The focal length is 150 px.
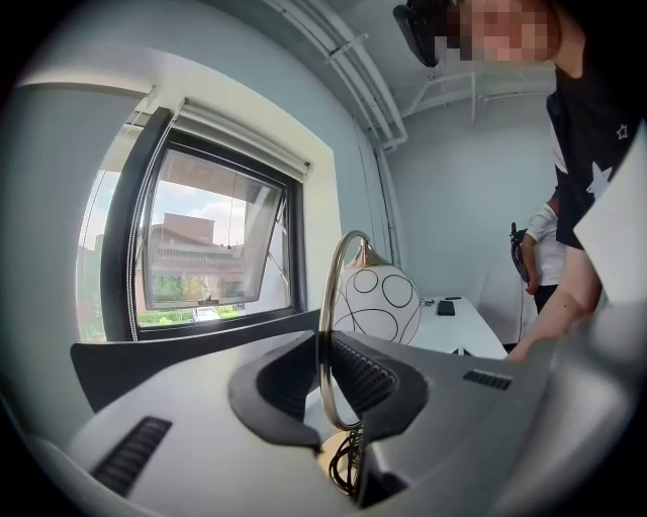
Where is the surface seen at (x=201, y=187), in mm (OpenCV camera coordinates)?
(-538, -318, 538)

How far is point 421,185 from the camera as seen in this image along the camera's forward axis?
1.60m

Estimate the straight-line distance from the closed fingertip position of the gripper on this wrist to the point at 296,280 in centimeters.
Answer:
70.4

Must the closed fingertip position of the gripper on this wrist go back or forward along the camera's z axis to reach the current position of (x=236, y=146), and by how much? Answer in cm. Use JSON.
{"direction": "forward", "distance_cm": 39.4}

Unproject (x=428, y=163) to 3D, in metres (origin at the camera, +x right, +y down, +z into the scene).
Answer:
(1.341, -1.221, 1.528)

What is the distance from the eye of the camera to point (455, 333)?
1.923ft

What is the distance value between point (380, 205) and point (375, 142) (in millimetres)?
962

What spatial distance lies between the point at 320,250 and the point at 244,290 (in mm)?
519

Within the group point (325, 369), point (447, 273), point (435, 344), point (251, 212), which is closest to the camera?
point (325, 369)

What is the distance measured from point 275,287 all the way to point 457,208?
2033mm

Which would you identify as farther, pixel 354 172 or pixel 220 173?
pixel 354 172

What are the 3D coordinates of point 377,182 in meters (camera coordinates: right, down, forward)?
(0.580, -0.811, 1.469)

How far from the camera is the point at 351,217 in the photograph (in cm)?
79.5

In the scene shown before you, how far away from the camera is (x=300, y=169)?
77.8 centimetres

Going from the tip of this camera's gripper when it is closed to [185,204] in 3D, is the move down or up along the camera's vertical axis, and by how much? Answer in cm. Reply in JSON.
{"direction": "up", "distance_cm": 28.2}

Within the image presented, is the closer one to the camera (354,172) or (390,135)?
(354,172)

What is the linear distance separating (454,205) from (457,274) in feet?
2.59

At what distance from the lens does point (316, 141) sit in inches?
25.64

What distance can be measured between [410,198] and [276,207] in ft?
5.45

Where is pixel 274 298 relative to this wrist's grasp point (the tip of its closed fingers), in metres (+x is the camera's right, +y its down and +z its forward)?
(-0.304, 0.192, 0.786)

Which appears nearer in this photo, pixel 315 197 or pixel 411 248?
pixel 315 197

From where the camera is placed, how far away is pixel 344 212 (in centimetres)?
73.4

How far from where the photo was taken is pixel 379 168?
1642 mm

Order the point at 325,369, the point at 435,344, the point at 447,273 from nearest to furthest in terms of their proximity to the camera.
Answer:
the point at 325,369 → the point at 435,344 → the point at 447,273

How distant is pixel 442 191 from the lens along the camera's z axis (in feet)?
4.78

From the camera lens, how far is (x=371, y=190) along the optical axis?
4.018 feet

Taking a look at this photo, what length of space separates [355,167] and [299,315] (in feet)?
3.47
